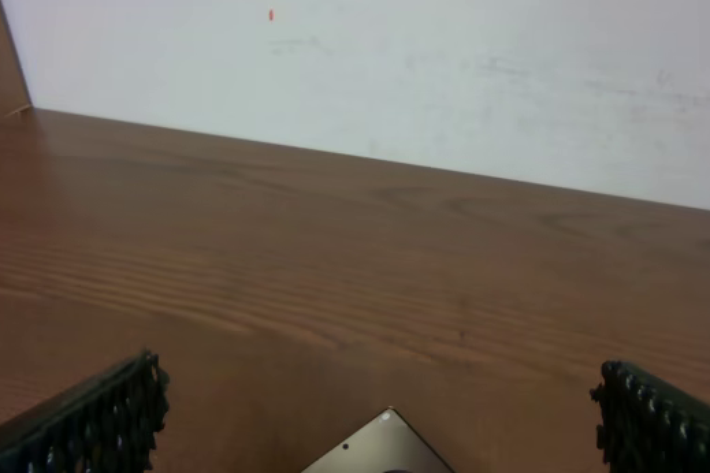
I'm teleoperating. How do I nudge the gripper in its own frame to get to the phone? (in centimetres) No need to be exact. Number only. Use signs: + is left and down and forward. (0, 15, 10)
